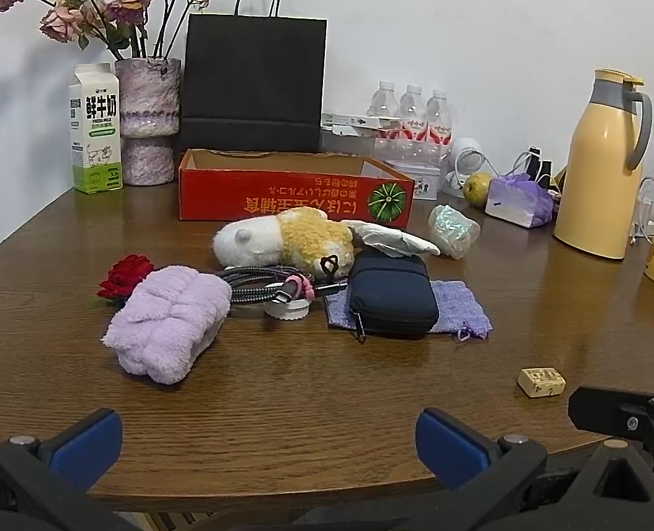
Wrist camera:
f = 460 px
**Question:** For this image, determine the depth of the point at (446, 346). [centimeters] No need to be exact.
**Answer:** about 35 centimeters

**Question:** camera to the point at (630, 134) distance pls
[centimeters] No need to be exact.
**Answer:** about 61 centimeters

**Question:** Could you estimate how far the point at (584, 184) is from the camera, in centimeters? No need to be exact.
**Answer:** about 67 centimeters

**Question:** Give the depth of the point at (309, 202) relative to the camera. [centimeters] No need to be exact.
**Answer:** about 62 centimeters

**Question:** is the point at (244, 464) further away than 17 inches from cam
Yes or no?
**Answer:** no

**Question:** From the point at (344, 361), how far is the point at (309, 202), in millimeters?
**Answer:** about 339 millimeters

